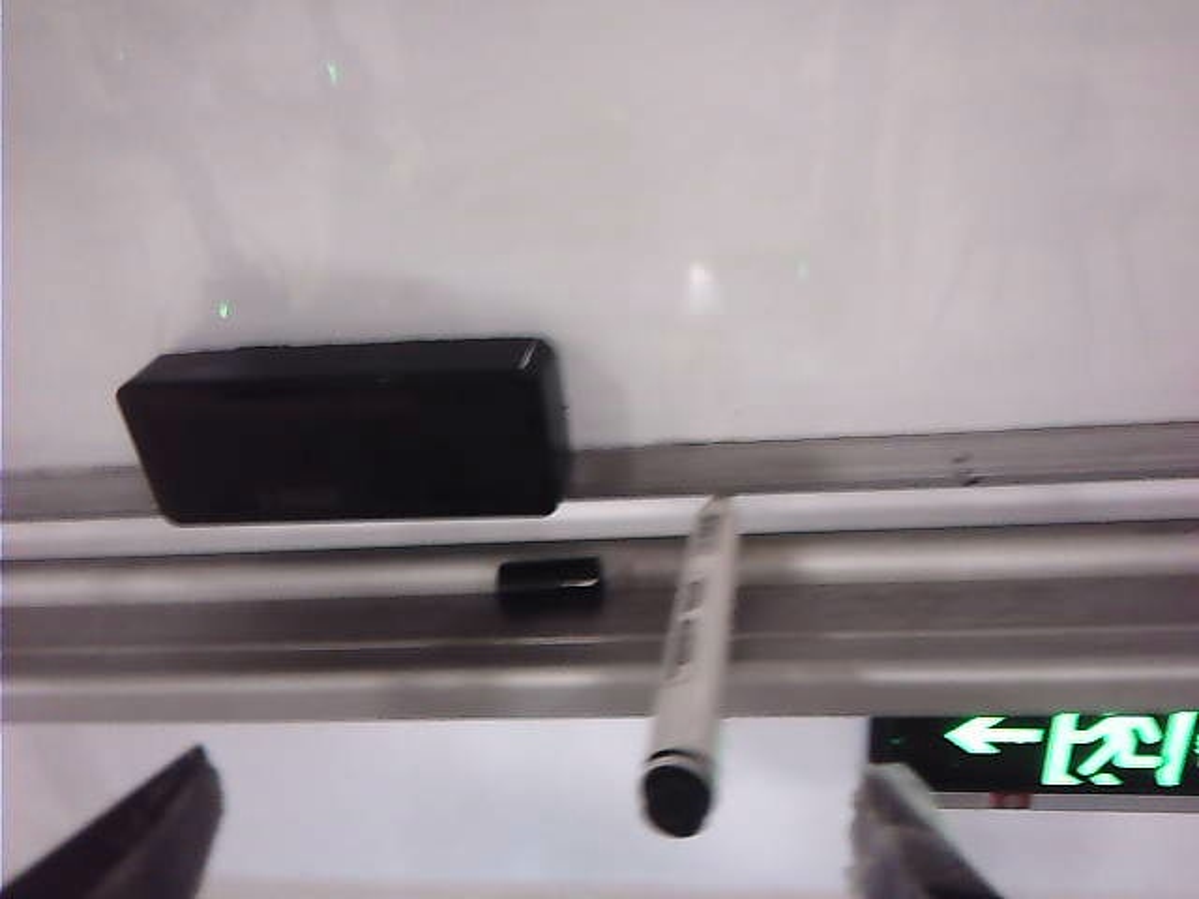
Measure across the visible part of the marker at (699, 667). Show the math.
True span ≈ 1.4 cm
Opposite edges: (663, 663), (725, 670)
Apparent span = sqrt((725 - 663)^2 + (670 - 663)^2) = 62 px
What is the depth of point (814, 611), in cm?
24.8
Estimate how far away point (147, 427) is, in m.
0.251
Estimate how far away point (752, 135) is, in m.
0.221
